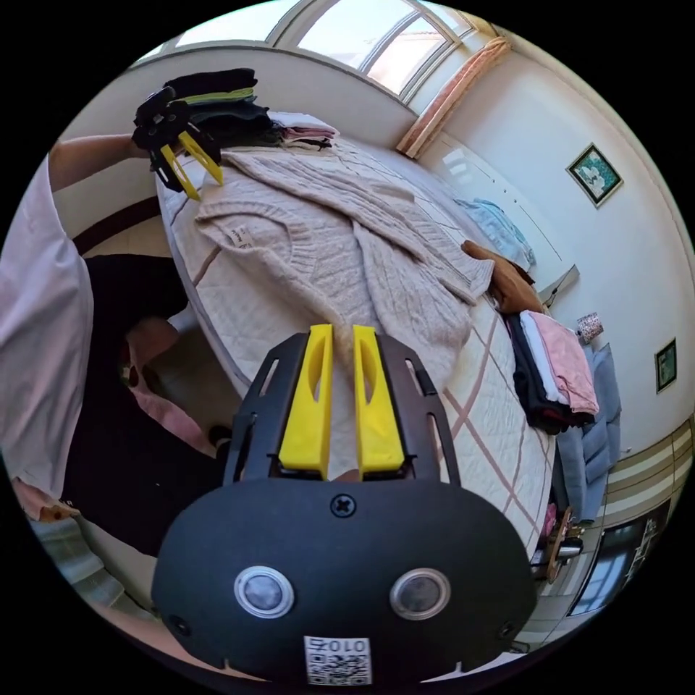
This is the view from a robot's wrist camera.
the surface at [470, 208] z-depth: 128.0cm
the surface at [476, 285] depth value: 48.2cm
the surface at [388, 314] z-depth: 24.4cm
